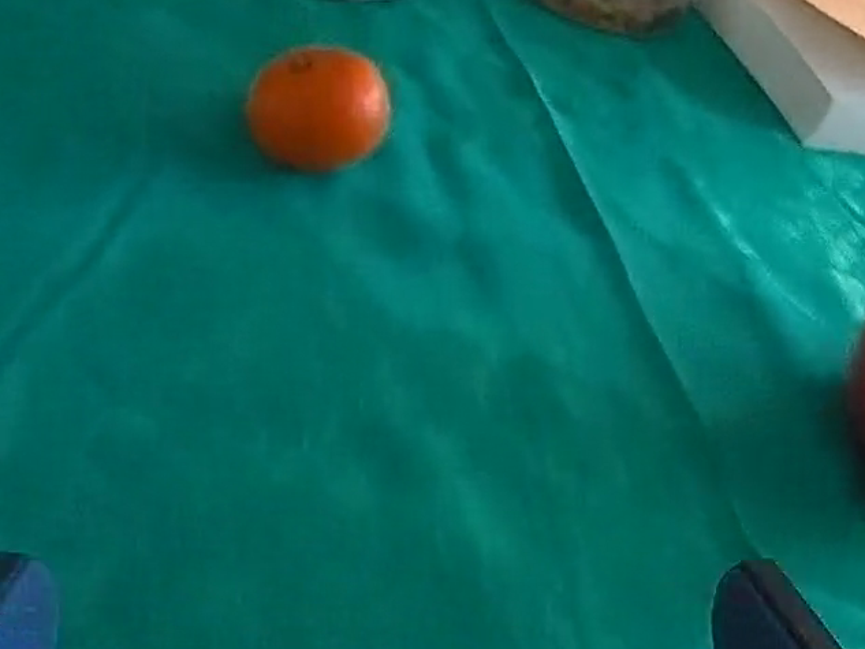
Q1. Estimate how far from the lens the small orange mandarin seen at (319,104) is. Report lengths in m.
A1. approximately 0.193m

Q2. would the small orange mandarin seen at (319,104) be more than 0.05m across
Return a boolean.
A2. false

